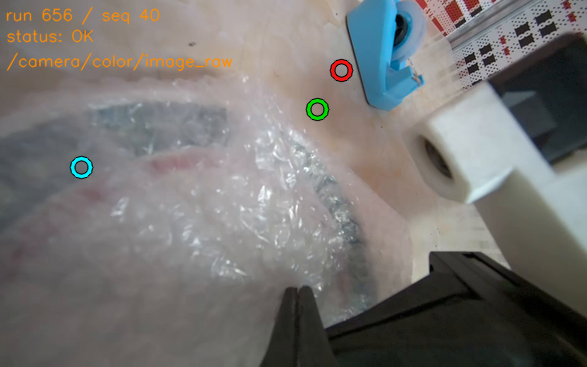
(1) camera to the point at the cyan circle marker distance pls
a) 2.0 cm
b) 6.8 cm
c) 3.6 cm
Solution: b)
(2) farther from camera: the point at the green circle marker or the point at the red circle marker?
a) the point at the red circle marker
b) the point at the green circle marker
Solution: a)
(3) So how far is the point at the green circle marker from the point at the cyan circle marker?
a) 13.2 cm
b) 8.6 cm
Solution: a)
